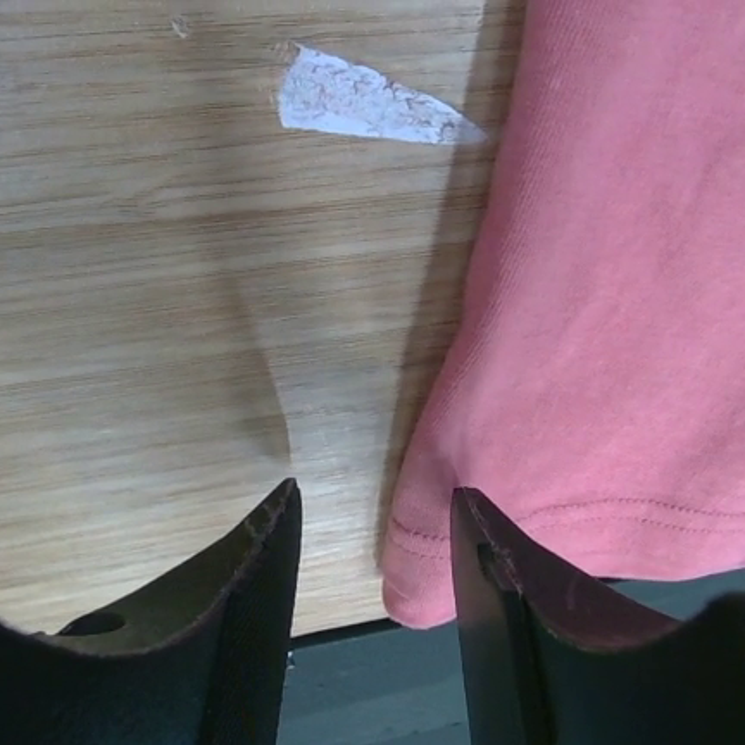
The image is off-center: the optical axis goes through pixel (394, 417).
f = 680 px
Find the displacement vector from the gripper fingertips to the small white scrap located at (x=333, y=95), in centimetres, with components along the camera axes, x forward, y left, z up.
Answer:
(-4.2, 0.6, 7.0)
